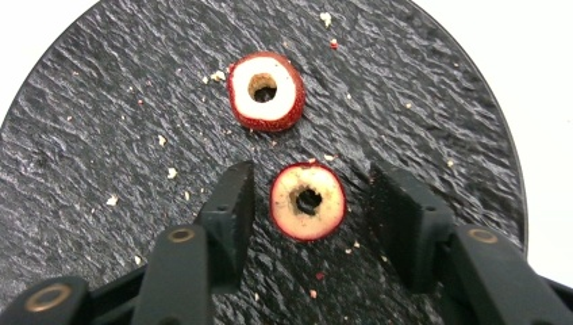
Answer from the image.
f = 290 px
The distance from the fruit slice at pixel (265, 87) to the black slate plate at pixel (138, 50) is 6cm.
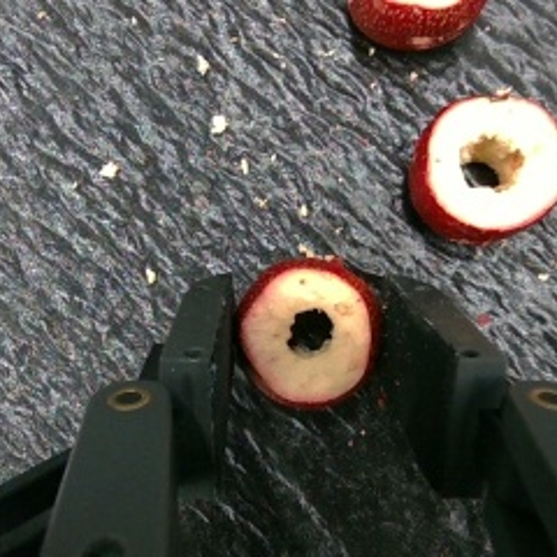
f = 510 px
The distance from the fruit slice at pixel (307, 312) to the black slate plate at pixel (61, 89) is 9cm.
